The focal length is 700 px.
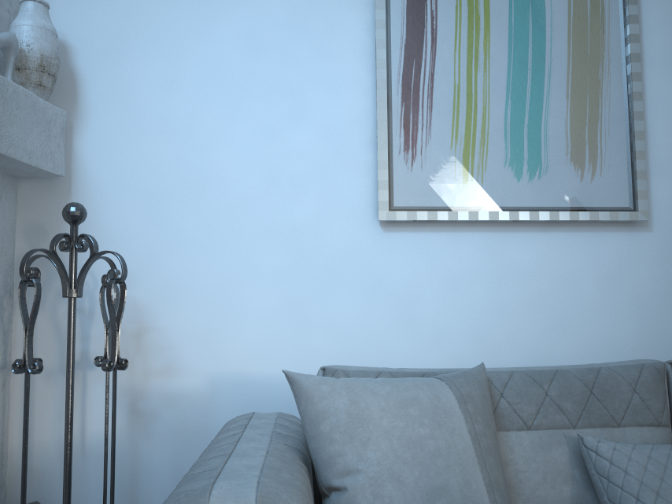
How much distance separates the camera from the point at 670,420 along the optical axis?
72.3 inches

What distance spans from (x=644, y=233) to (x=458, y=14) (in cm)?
104

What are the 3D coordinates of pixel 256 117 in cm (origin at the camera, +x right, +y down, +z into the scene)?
(-28, -47, 246)

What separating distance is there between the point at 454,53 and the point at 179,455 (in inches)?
66.2

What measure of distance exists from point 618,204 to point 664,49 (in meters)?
0.63

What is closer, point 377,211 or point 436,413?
point 436,413

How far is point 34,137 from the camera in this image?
86.2 inches

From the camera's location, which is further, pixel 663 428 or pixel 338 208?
pixel 338 208

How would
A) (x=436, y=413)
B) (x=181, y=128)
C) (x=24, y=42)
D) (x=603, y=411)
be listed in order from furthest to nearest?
1. (x=181, y=128)
2. (x=24, y=42)
3. (x=603, y=411)
4. (x=436, y=413)

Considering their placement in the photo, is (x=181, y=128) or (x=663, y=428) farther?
(x=181, y=128)

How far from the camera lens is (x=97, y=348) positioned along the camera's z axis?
7.71 feet

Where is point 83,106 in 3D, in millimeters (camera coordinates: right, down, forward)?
(-869, -500, 2433)

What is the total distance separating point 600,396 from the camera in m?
1.76

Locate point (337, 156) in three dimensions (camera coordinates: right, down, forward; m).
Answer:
(0.00, -0.34, 2.46)

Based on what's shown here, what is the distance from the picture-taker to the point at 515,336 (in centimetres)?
242

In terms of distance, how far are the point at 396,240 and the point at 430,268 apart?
0.51 ft

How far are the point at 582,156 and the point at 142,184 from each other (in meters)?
1.55

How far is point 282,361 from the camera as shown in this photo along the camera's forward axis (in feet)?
7.78

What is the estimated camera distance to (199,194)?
2.42m

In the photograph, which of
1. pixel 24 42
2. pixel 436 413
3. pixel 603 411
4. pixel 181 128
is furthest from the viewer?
pixel 181 128

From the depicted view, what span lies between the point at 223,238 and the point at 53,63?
0.78 meters

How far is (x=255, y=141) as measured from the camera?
2.45m

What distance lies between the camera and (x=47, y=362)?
2337 mm
